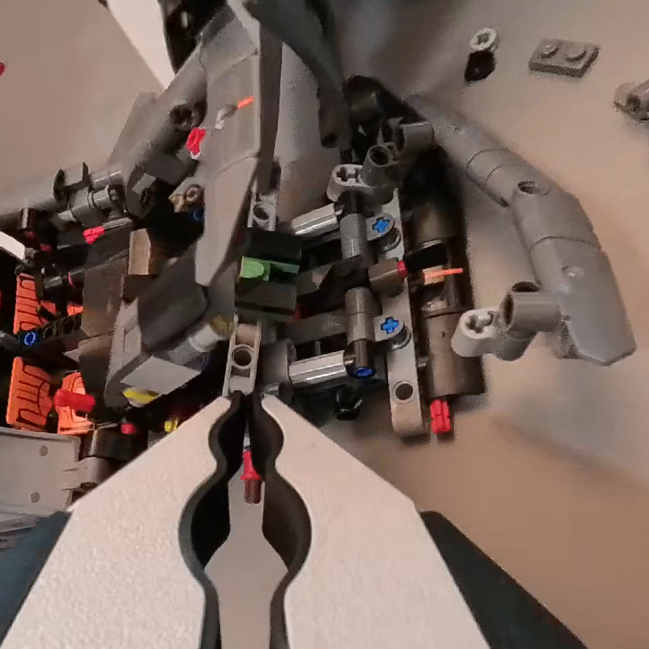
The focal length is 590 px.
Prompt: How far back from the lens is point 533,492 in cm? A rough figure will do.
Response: around 15 cm

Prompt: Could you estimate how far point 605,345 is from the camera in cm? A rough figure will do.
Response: around 12 cm

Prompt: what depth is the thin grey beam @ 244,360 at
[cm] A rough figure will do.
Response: around 15 cm

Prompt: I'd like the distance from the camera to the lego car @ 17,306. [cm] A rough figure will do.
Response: around 17 cm

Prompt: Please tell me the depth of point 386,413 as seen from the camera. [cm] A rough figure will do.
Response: around 17 cm

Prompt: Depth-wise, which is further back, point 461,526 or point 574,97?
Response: point 574,97

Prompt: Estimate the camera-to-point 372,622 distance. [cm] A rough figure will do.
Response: around 7 cm

